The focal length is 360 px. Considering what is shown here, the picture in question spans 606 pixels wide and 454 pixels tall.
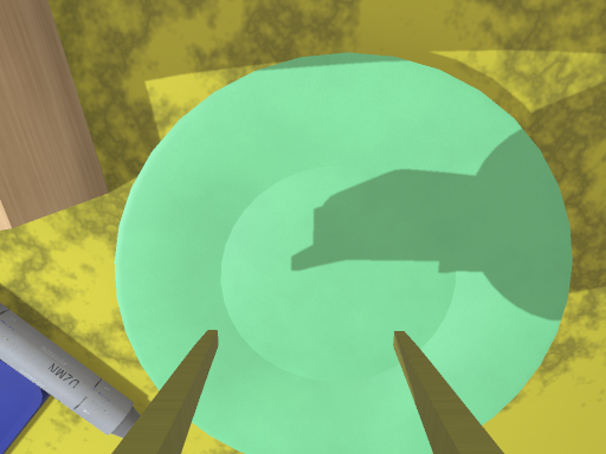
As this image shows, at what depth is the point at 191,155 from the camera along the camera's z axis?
0.492 feet

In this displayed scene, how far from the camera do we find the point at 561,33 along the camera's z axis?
0.496 feet

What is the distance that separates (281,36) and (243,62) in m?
0.019

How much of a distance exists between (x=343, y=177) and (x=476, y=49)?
0.077 m

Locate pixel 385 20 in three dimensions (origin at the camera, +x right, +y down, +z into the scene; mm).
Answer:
(34, -85, 150)

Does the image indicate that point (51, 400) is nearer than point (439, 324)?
No

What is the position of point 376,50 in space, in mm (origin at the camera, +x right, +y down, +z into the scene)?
(31, -75, 154)

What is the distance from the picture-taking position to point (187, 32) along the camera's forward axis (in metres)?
0.152

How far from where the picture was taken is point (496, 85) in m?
0.157

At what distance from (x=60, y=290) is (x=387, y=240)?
0.167m

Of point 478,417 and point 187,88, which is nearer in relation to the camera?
point 187,88

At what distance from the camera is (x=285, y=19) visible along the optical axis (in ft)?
0.494

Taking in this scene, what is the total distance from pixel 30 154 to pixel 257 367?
0.453 ft

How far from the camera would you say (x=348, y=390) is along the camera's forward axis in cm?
19.5

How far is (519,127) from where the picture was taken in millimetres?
142

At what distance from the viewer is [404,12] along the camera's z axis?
0.149 m

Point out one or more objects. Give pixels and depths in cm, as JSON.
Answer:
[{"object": "plate", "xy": [343, 253], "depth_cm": 17.5}, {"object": "marker", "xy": [64, 376], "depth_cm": 18.3}]

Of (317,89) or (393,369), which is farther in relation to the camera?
(393,369)
